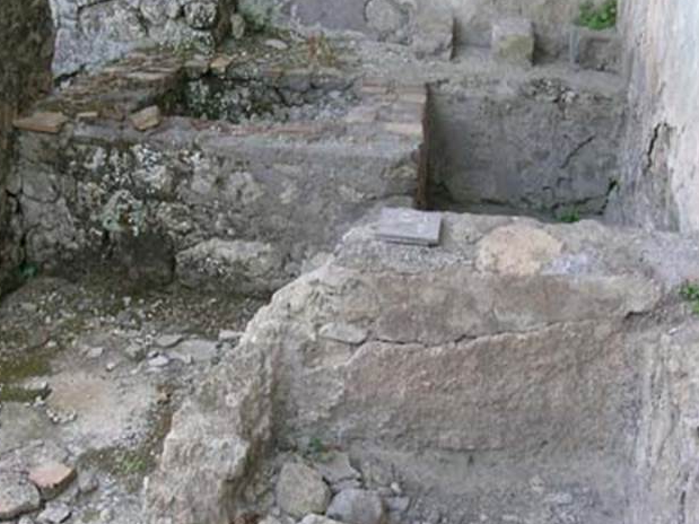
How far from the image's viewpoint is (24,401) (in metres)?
3.67

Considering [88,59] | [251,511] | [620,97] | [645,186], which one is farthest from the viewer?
[88,59]

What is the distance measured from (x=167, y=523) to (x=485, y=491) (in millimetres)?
971

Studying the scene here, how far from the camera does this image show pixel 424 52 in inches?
237

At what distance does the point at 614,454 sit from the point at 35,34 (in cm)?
315

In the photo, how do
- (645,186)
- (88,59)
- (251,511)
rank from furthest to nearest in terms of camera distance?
1. (88,59)
2. (645,186)
3. (251,511)

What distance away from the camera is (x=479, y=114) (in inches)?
214

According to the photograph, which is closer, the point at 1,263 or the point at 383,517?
the point at 383,517

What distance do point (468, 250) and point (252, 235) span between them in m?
1.71

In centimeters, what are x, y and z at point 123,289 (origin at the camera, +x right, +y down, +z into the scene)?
(-100, 12, 449)

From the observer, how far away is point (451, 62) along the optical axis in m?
5.93

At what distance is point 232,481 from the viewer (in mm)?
2491

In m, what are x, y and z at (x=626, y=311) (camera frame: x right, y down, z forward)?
(0.73, 0.13, 2.74)

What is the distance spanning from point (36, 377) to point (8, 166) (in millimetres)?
1094

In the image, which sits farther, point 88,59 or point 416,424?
point 88,59

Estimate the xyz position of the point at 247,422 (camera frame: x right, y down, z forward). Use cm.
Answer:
(-27, 42, 267)

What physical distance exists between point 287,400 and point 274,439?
0.38 feet

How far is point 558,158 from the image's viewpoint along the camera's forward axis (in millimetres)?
5423

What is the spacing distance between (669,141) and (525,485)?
1.60 metres

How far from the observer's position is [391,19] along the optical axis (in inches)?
253

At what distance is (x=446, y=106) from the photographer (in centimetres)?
546

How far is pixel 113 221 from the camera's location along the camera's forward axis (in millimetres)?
4463

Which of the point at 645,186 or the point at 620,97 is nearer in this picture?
the point at 645,186
